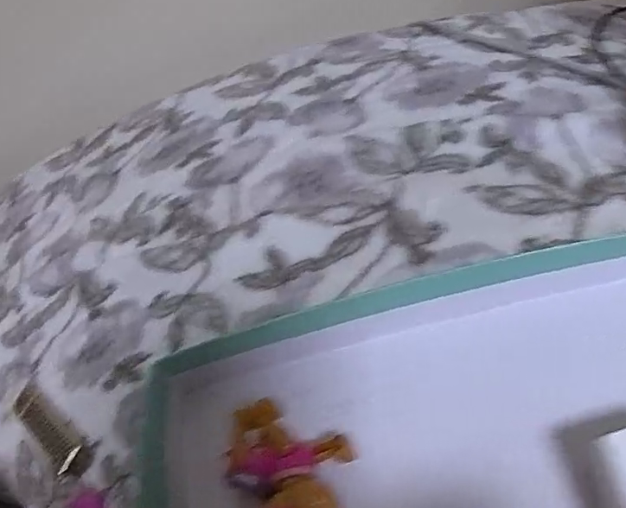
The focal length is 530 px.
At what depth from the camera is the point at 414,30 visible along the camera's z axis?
454 mm

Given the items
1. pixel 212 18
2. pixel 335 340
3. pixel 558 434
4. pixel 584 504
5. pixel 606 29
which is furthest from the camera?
pixel 212 18

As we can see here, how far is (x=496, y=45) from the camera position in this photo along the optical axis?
40.4 centimetres

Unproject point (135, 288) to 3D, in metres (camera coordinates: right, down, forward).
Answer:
(-0.118, 0.016, 0.341)

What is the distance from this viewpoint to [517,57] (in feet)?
1.26

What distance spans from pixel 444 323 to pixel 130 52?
1.437ft

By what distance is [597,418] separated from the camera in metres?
0.19

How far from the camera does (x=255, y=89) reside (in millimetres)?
462

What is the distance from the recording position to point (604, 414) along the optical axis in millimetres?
188

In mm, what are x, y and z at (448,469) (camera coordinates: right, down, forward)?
(53, 86, 196)

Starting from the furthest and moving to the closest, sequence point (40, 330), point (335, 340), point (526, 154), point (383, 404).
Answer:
1. point (40, 330)
2. point (526, 154)
3. point (335, 340)
4. point (383, 404)

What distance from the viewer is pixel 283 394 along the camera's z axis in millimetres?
246

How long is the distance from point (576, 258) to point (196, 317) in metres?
0.20

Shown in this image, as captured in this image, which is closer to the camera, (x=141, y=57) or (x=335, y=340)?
(x=335, y=340)

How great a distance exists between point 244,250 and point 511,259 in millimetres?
163

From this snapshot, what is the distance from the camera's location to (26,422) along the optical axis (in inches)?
11.37

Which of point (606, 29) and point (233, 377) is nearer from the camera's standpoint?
point (233, 377)

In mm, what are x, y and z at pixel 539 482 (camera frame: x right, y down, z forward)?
(87, 88, 180)

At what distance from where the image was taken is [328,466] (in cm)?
21.5

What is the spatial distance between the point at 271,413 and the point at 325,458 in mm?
29

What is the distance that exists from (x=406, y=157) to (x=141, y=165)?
23.5 cm

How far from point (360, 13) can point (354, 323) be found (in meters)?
0.36

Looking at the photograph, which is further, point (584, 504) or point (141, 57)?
point (141, 57)
